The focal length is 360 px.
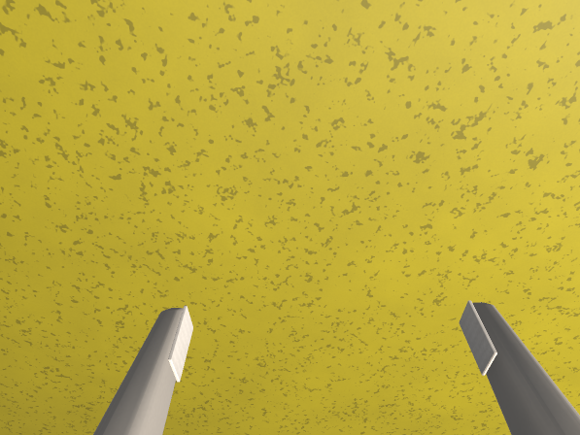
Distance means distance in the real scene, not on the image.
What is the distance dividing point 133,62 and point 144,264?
0.358 feet

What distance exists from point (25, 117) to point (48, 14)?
0.046m

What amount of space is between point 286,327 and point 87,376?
0.156 meters

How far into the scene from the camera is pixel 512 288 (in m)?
0.208

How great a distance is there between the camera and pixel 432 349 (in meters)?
0.244

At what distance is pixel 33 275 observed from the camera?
0.209 meters

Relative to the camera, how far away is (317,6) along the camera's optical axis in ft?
0.413

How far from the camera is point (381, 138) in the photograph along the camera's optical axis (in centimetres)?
15.5

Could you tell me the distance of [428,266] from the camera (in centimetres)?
19.9

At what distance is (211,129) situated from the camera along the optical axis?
155 millimetres

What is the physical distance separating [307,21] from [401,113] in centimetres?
5.3

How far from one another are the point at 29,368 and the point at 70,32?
0.799 feet

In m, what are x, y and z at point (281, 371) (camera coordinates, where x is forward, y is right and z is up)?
(0.262, -0.006, -0.111)

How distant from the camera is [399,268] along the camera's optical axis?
20.0 centimetres

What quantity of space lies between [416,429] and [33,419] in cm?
32.2

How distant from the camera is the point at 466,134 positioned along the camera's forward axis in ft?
0.501

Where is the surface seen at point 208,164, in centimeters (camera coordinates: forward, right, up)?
(16.5, -3.7, 2.4)

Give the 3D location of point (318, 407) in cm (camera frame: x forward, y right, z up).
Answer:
(29.1, 2.3, -15.2)
